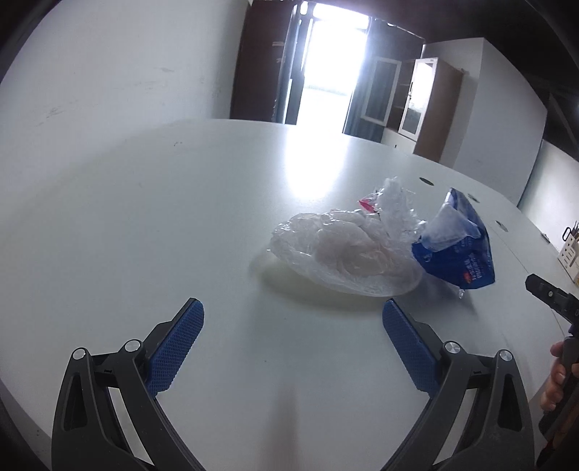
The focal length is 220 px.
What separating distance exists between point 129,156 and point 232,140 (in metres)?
0.31

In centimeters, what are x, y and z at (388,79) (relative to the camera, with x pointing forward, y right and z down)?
(223.1, 129.5, -217.0)

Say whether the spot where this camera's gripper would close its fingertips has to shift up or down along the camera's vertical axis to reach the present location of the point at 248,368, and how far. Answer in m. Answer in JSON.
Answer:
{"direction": "down", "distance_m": 0.063}

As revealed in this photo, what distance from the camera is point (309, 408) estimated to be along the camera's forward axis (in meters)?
0.13

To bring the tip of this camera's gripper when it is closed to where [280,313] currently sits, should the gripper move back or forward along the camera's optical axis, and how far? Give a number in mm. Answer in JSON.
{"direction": "forward", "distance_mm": 62}

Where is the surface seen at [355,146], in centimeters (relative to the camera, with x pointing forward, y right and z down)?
(80.4, 24.9, -37.3)

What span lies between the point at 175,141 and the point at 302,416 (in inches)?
28.76

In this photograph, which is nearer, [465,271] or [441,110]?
[465,271]

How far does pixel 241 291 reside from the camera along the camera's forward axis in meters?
0.20

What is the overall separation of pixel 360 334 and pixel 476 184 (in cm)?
137.1

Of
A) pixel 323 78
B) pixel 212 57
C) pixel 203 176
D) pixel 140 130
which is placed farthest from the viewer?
pixel 323 78

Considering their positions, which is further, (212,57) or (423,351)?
(212,57)

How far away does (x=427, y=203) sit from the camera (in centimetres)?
47.5

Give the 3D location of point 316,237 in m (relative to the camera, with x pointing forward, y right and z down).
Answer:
(0.213, 0.023, -0.003)

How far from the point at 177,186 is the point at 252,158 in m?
0.21

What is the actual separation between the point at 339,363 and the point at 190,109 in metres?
1.45

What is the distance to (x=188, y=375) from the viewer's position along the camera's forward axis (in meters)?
0.13

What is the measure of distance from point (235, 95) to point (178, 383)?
240.5 cm

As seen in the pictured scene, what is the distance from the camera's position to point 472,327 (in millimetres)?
197

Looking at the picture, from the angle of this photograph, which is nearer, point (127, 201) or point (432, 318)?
point (432, 318)

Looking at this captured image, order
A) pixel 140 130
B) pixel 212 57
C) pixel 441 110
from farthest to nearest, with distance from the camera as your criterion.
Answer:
pixel 441 110
pixel 212 57
pixel 140 130

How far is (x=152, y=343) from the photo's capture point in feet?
0.22

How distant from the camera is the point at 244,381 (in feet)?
0.45

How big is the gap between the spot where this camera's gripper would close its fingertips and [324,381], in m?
0.08

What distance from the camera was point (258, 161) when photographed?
0.49m

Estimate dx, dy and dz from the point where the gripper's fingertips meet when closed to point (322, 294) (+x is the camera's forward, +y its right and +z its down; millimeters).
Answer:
(87, 30, 19)

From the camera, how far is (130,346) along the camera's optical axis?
0.06 meters
